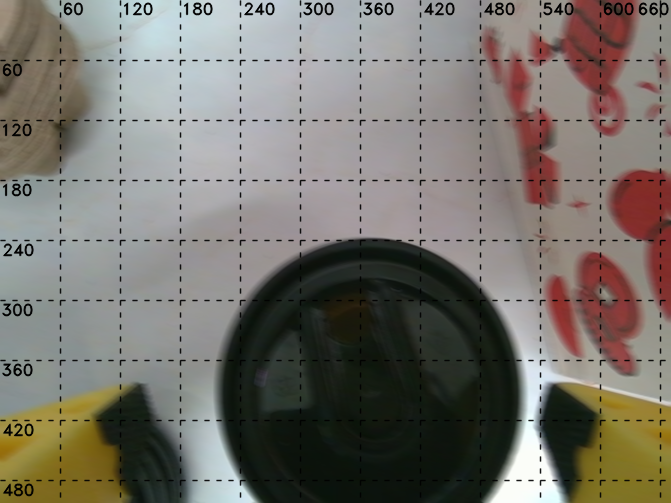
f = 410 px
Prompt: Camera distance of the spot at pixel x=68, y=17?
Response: The range from the camera to the spot at pixel x=68, y=17 is 28.0 cm.

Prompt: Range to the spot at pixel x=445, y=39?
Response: The z-distance from the camera to the spot at pixel x=445, y=39 is 26.3 cm.

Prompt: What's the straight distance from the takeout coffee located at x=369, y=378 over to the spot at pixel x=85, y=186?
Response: The spot at pixel x=85, y=186 lies at a distance from the takeout coffee located at x=369, y=378 of about 23.1 cm.

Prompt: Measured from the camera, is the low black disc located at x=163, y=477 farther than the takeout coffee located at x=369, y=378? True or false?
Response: true

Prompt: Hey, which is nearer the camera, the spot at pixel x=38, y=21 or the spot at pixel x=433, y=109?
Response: Between the spot at pixel x=38, y=21 and the spot at pixel x=433, y=109, the one closer to the camera is the spot at pixel x=38, y=21.

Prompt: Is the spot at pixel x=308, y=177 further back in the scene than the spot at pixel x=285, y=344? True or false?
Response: true

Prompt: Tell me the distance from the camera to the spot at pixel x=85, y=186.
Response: Seen from the camera, the spot at pixel x=85, y=186 lies at a depth of 25.5 cm.

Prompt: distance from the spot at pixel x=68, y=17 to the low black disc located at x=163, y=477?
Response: The actual distance between the spot at pixel x=68, y=17 and the low black disc located at x=163, y=477 is close to 29.9 cm.

